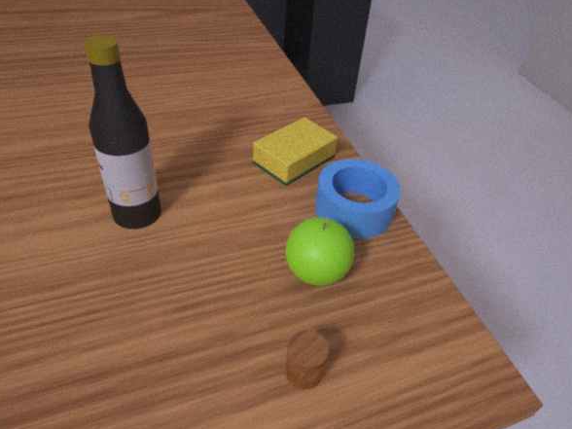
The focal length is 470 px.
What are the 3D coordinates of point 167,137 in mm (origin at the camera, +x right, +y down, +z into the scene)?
(-184, -121, 764)

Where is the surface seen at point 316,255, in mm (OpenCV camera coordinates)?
(34, 45, 519)

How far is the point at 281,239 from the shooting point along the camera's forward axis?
619 millimetres

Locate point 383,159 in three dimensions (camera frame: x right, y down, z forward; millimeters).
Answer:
(376, -212, 1790)

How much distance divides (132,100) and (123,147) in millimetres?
51

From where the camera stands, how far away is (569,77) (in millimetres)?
2135

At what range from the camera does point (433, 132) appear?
76.68 inches

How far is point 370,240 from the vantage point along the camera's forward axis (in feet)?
2.06

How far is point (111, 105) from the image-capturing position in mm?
509

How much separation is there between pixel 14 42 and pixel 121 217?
0.57 meters

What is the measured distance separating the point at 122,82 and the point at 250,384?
0.33 m

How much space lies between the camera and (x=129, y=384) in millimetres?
471

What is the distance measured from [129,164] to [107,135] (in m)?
0.04

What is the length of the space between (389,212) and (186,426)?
346 mm

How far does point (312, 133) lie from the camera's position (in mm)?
729

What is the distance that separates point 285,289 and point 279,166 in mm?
199

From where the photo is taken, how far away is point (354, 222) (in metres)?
0.61

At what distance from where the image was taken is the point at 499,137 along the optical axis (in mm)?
1957
